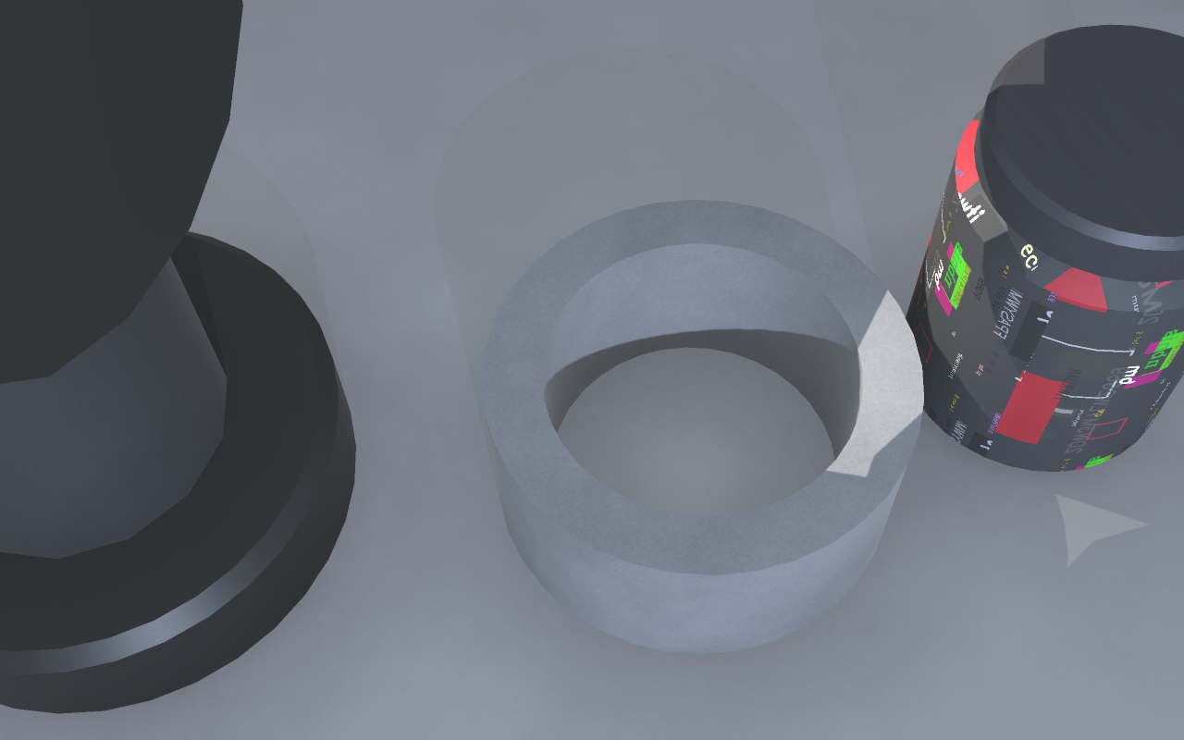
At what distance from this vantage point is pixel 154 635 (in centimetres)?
30.9

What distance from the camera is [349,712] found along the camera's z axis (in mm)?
332

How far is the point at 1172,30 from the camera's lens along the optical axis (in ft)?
1.470

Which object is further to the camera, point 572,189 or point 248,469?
point 572,189

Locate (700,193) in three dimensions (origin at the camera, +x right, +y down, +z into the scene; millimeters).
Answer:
(33, -53, 416)

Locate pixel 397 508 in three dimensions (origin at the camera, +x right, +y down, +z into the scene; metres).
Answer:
(-0.051, 0.036, 0.361)

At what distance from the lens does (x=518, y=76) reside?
1.453 ft

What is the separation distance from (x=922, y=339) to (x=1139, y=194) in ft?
0.259

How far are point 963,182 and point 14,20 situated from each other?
0.669ft

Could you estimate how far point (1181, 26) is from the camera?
449mm

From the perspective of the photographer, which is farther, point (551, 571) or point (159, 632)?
point (551, 571)

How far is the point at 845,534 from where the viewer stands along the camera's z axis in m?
0.303

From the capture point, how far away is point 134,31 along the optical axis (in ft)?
0.732

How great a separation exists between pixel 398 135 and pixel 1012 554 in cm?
22.2

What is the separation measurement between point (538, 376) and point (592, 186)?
0.110m

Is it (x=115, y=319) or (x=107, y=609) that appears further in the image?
(x=107, y=609)

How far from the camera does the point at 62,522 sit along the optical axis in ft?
1.001

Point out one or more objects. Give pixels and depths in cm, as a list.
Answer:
- jar (1061, 254): 29.2 cm
